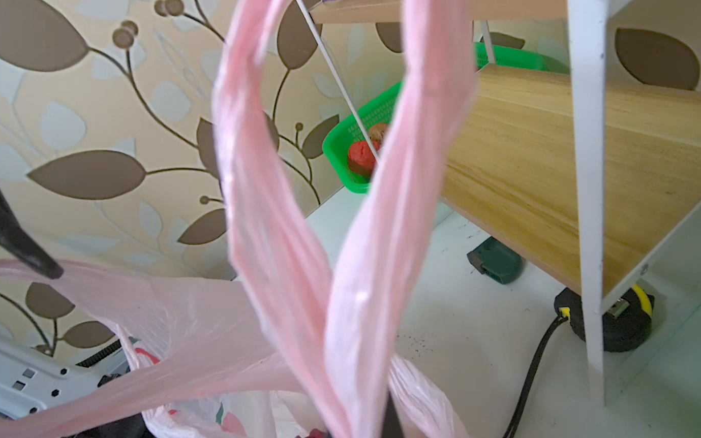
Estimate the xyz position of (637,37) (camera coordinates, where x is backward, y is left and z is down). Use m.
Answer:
(-0.430, -0.384, -0.229)

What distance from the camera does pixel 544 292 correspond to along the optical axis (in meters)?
0.39

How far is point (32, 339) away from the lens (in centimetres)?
65.4

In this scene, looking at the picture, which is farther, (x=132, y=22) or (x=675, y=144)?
(x=132, y=22)

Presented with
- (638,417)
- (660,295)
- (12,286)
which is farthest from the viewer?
(12,286)

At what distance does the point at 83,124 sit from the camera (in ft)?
1.81

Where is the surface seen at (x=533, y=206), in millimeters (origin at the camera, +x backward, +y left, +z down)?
(-270, -148, -10)

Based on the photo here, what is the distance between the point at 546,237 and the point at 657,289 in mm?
193

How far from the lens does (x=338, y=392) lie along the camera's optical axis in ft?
0.26

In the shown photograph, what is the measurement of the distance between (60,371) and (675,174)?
0.57 meters

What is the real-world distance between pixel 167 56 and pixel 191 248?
0.34 meters

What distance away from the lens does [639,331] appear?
29.9 centimetres

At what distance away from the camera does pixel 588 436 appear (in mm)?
293

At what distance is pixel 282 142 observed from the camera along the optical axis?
28.11 inches

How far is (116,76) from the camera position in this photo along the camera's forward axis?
1.795 ft

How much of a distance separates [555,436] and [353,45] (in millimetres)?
680

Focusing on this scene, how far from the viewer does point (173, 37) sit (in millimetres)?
559

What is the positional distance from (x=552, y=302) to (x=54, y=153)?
73.5 centimetres

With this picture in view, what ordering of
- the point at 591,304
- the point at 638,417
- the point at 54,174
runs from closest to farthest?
the point at 591,304 < the point at 638,417 < the point at 54,174

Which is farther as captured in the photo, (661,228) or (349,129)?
(349,129)

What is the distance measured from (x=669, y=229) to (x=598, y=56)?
0.17 meters

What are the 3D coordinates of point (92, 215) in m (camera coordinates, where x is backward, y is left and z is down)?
(-0.609, 0.445, -0.007)

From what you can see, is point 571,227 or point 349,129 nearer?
point 571,227
